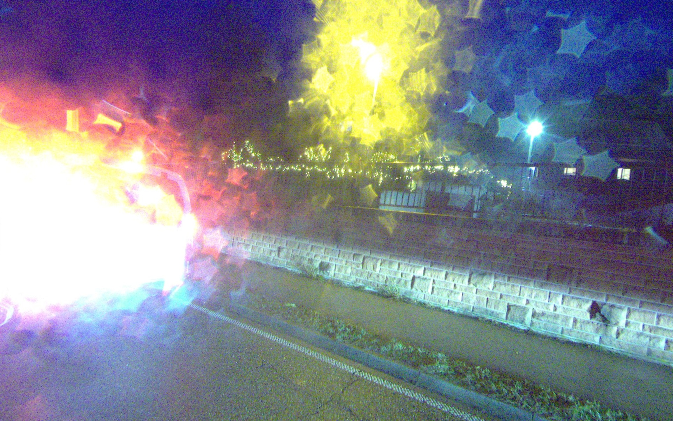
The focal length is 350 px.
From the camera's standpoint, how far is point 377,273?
7.20 metres

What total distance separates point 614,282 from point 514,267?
1.34 meters

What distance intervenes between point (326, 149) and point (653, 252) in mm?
17395

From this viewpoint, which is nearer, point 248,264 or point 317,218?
point 317,218

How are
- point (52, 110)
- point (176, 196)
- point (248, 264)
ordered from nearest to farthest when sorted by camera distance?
point (52, 110) < point (176, 196) < point (248, 264)

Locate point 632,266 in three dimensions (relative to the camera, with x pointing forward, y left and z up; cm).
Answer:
(509, -433, -66)

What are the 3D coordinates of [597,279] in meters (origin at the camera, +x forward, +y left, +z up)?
(5.30, -3.96, -0.88)

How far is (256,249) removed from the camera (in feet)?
29.8

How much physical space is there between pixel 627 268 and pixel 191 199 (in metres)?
6.30

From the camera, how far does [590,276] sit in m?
5.35

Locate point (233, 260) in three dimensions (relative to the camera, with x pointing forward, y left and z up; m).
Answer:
(9.34, 2.83, -1.05)

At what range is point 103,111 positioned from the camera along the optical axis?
3.58m

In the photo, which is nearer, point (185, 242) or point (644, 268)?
point (185, 242)

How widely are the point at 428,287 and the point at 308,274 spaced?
2827mm

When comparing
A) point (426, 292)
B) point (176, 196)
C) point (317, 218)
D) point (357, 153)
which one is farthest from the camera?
point (357, 153)

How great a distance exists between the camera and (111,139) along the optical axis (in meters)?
3.61

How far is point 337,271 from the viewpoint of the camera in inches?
304

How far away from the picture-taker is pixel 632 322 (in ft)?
16.5

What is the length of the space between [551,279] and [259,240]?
21.3ft

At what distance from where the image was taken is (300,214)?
842cm

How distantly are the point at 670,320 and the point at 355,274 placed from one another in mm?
5011

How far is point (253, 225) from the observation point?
9.24m

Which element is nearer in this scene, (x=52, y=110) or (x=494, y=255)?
(x=52, y=110)
